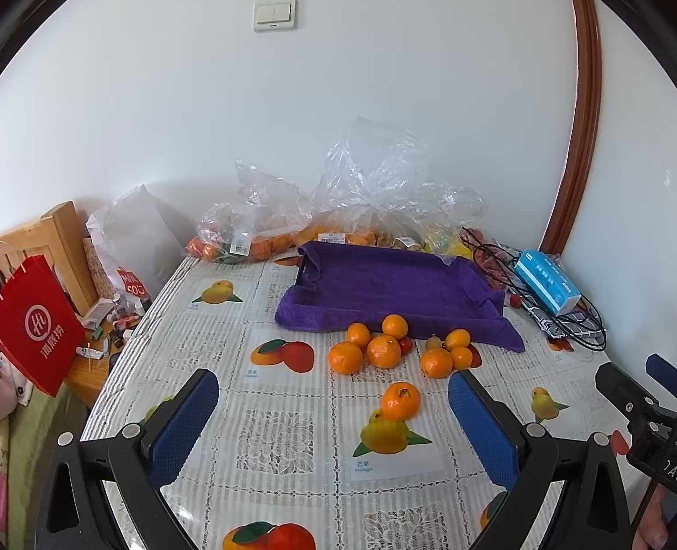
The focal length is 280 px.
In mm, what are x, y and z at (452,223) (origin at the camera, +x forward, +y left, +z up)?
(404, -178, 83)

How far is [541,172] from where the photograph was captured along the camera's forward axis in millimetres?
572

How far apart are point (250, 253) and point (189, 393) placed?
45.4 cm

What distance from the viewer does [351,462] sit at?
8.85 inches

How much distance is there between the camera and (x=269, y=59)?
1.414 ft

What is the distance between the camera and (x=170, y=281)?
46.1cm

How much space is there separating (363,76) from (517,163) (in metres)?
0.44

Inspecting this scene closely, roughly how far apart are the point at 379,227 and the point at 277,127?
30.7 centimetres

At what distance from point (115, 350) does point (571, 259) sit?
4.086ft

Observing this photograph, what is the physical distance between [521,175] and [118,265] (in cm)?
102.2

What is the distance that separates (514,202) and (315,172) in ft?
1.74

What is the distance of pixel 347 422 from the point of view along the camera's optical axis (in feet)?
0.88

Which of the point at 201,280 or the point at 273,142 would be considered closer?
the point at 201,280

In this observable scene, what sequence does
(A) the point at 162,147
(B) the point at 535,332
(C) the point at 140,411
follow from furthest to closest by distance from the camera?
(A) the point at 162,147 > (B) the point at 535,332 > (C) the point at 140,411

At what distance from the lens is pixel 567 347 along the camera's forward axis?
37.4 centimetres

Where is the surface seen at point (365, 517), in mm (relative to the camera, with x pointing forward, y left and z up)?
(176, -26, -217)

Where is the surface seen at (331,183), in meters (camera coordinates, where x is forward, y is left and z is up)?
(0.445, 0.012, 0.153)

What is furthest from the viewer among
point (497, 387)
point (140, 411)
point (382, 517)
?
point (497, 387)

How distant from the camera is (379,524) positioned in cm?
17.0

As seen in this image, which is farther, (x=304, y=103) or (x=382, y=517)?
(x=304, y=103)

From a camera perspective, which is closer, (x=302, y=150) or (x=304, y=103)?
(x=304, y=103)

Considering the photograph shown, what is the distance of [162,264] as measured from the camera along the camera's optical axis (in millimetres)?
540

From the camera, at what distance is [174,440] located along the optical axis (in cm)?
6.4
